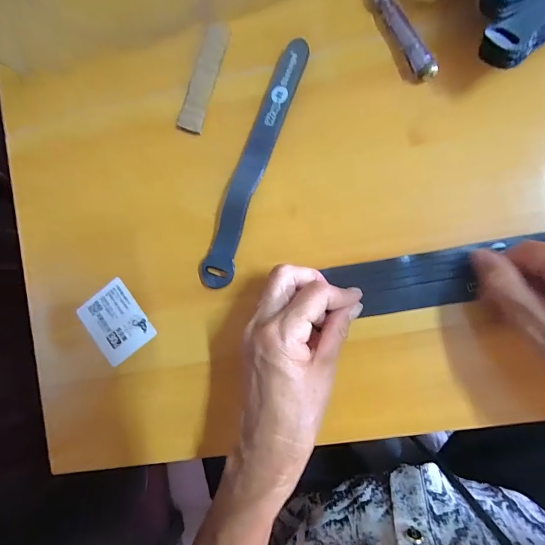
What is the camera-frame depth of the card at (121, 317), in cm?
31.0
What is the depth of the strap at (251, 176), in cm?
28.7
